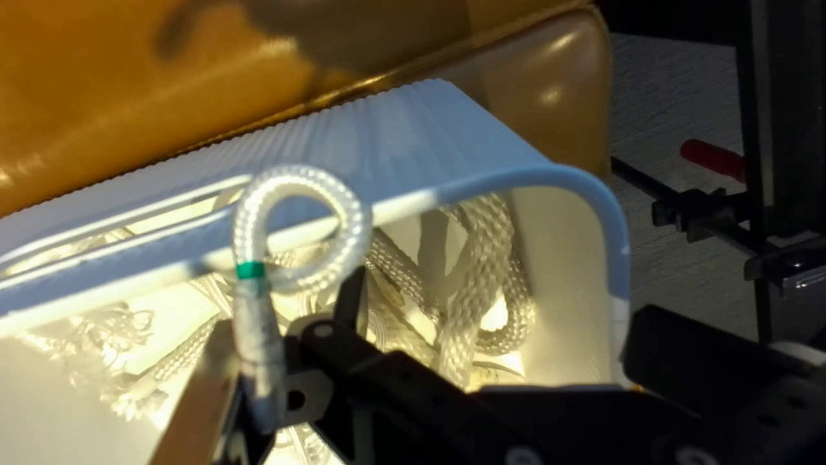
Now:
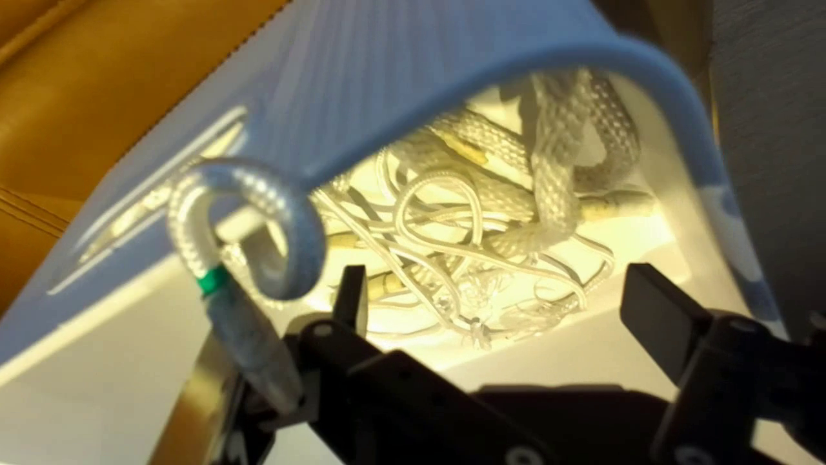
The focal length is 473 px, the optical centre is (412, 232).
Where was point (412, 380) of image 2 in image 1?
on the gripper
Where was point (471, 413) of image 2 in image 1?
on the gripper
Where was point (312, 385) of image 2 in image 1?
on the gripper
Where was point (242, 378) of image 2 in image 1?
on the gripper
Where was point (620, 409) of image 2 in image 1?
on the gripper
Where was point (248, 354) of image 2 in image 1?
on the gripper
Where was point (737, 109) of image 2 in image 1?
hidden
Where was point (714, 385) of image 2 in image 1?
on the gripper
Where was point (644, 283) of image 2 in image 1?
moved
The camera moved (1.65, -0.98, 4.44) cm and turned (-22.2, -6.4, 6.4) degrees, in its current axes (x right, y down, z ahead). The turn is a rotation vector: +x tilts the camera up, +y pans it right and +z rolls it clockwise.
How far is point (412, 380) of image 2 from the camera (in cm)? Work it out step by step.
Same point in image 1: it moves with the camera, so can't triangulate
Depth ≈ 9.0 cm
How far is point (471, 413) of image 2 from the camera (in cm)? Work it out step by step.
Same point in image 1: it moves with the camera, so can't triangulate
Depth ≈ 7.9 cm
